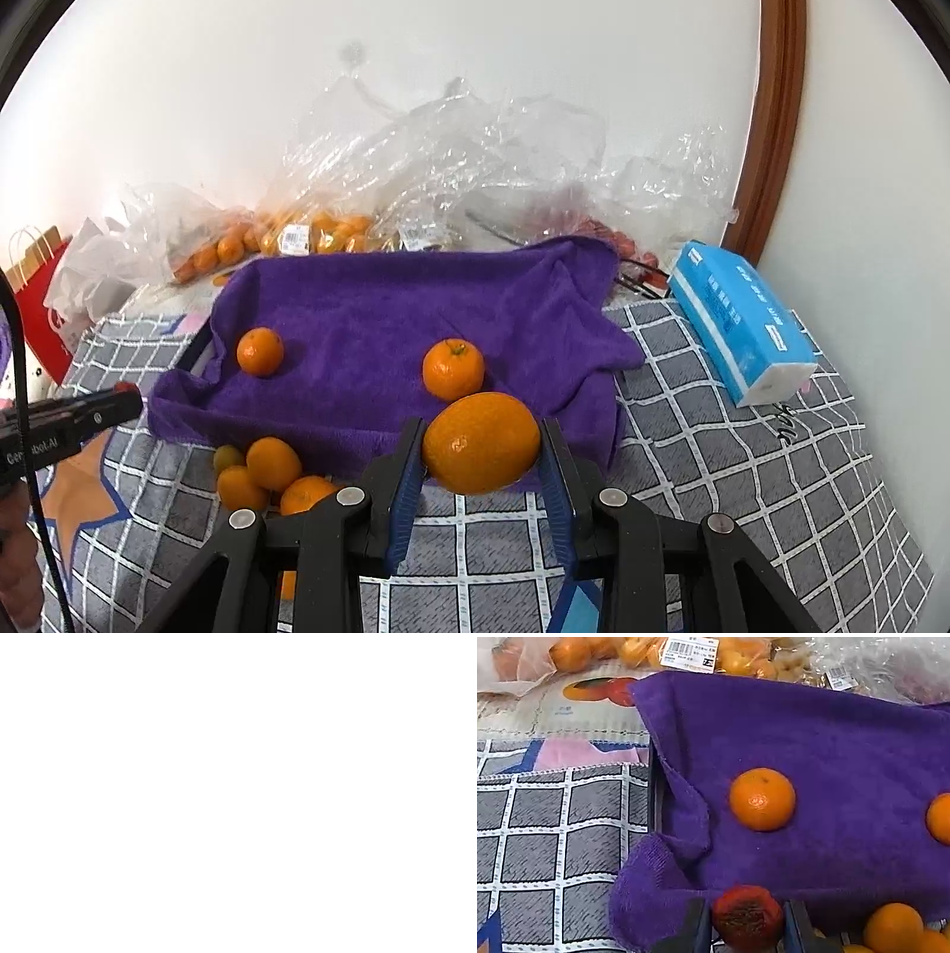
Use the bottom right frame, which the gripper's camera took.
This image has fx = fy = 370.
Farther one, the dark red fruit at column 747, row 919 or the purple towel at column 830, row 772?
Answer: The purple towel.
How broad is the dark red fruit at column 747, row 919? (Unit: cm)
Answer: Approx. 2.2 cm.
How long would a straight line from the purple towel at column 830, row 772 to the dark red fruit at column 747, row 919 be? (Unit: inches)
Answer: Approx. 8.1 in.
